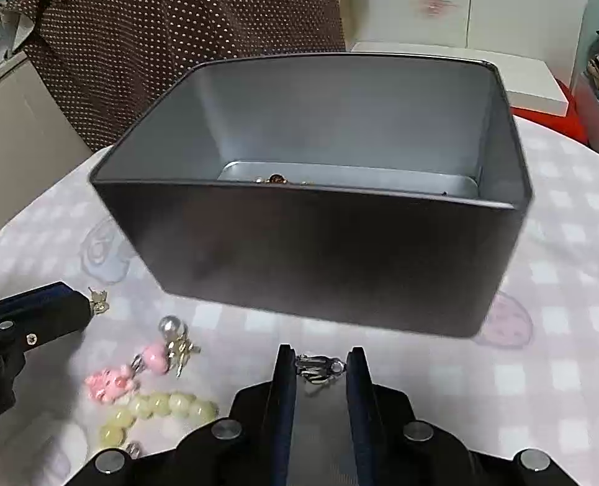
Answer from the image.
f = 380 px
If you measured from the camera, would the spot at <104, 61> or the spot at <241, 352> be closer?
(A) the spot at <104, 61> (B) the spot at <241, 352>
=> (B) the spot at <241, 352>
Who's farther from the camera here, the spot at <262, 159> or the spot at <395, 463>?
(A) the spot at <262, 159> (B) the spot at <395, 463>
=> (A) the spot at <262, 159>
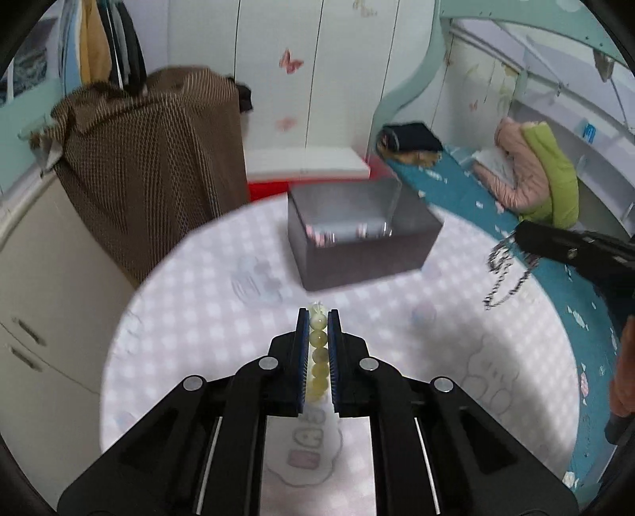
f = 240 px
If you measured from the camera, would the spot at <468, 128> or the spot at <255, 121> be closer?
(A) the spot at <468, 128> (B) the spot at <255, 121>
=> (B) the spot at <255, 121>
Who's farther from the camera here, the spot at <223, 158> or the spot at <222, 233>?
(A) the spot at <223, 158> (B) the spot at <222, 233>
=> (A) the spot at <223, 158>
